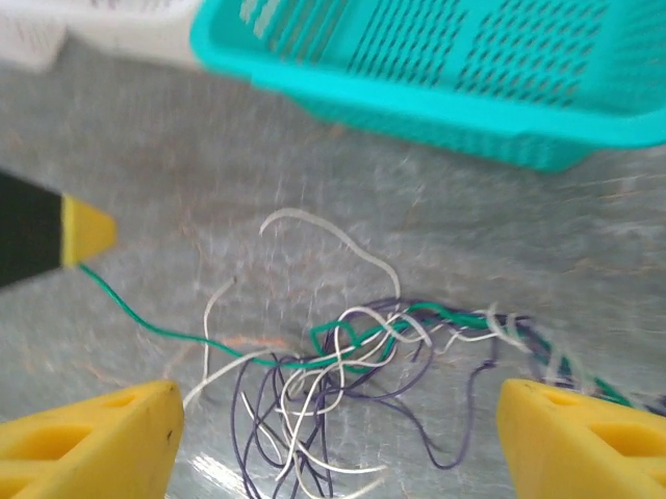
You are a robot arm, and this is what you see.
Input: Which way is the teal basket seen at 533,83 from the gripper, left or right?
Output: Right
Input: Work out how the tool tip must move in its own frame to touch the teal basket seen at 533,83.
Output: 5.2 inches right, then 2.0 inches up, then 8.9 inches forward
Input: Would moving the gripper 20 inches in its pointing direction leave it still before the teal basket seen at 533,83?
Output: No
